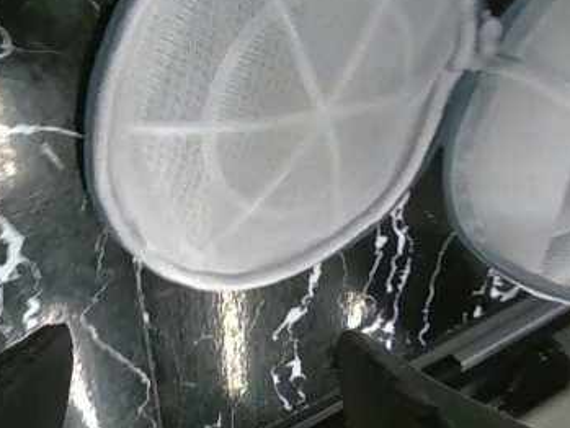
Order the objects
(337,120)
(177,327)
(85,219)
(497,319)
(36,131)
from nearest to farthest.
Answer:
(36,131) → (85,219) → (337,120) → (177,327) → (497,319)

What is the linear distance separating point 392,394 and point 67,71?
0.455ft

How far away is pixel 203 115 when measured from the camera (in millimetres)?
209

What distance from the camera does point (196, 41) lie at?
195 mm

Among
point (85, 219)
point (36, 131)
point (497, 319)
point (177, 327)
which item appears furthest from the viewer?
point (497, 319)

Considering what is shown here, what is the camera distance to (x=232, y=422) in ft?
1.07

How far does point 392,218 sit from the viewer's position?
31.9 centimetres

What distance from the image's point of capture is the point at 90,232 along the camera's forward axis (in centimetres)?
21.9

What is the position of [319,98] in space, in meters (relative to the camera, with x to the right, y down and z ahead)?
(0.011, -0.040, 0.231)

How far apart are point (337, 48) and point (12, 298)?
0.467 feet

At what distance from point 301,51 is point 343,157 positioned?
0.174 ft

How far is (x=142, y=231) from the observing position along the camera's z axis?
0.723 ft

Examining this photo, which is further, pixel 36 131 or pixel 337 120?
pixel 337 120

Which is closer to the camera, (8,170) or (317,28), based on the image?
(8,170)

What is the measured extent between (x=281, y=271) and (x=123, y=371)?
80 mm

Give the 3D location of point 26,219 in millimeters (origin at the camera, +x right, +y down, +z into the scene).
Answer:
(-85, 2, 202)

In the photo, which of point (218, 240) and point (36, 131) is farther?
point (218, 240)

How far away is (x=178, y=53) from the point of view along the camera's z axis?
0.635ft

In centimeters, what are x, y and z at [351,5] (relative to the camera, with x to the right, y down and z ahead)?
(2.2, -7.0, 22.3)

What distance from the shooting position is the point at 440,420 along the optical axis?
0.09 meters

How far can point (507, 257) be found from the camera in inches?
12.85

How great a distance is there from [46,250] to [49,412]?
0.10m
